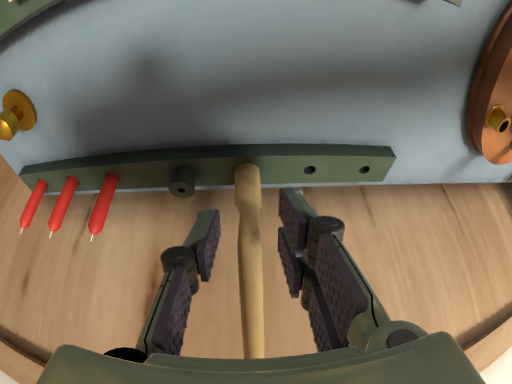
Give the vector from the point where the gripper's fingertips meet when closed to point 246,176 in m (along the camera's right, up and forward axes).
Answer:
(-0.004, 0.037, 0.053)

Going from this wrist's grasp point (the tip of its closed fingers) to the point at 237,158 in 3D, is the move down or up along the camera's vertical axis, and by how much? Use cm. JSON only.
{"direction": "up", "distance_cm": 5.1}

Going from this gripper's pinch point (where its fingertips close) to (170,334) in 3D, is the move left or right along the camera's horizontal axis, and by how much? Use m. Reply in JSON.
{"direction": "left", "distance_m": 0.022}

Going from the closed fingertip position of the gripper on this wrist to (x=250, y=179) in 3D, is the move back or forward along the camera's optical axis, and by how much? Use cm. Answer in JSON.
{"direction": "forward", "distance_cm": 5.2}

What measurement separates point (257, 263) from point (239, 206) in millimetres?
46

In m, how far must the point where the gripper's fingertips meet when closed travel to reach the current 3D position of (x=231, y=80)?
0.103

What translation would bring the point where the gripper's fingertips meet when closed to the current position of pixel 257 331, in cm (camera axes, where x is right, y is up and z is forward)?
(0.4, -5.6, -1.1)

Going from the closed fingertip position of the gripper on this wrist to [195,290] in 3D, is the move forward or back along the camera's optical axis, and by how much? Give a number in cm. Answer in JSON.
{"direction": "back", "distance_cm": 3.4}

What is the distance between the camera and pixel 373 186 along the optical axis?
0.872 ft

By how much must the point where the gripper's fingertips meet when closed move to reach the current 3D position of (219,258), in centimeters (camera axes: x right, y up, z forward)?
(-3.1, -3.8, 8.2)

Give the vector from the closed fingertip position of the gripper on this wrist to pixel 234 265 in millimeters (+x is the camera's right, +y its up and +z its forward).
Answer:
(-16, -43, 79)

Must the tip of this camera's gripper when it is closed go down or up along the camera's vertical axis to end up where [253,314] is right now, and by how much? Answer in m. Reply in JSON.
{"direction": "down", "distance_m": 0.047}

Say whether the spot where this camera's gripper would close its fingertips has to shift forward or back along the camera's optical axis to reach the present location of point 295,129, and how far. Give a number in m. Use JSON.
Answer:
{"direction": "forward", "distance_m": 0.055}

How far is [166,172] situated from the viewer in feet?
0.635

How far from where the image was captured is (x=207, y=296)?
18.8 centimetres

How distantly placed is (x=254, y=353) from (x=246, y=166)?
0.137m

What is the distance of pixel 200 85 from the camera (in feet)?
0.484

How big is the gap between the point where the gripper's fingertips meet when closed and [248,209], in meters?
0.041

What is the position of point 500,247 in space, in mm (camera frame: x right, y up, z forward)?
(364, -83, 201)
